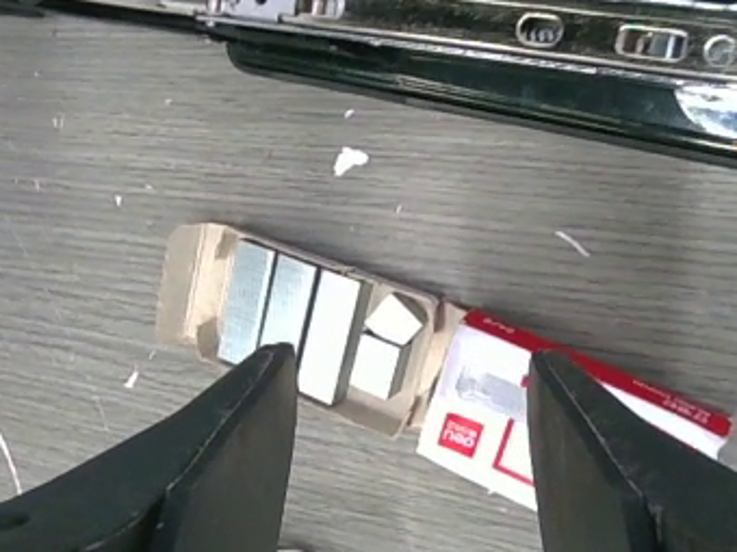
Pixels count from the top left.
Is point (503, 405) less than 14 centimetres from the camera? Nope
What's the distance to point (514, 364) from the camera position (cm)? 20.5 centimetres
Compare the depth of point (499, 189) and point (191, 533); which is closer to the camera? Point (191, 533)
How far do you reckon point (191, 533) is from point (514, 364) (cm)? 13.1 centimetres
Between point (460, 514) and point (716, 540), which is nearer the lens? Point (716, 540)
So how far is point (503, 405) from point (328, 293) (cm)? 5.7 centimetres
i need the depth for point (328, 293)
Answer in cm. 23.2 centimetres
